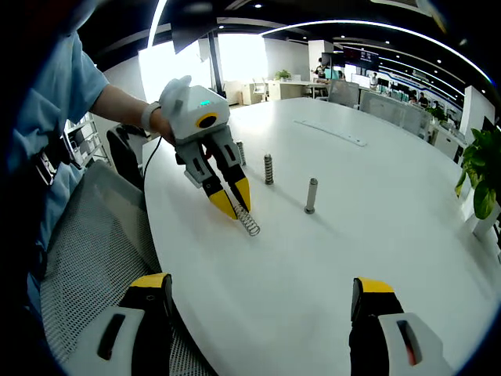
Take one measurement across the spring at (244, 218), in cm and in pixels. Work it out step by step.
Actual span ≈ 5.0 cm
Edge pixels: (235, 206), (257, 234)
Apparent span = √((257 − 235)² + (234 − 206)²) = 36 px
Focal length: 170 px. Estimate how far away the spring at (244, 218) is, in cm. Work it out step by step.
Depth = focal length × actual span ÷ apparent span = 170 × 5.0 ÷ 36 = 23.6 cm
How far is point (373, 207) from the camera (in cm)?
24.6
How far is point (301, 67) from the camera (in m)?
3.890
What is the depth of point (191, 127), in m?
0.166
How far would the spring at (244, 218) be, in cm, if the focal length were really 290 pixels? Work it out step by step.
Depth = focal length × actual span ÷ apparent span = 290 × 5.0 ÷ 36 = 40.3 cm
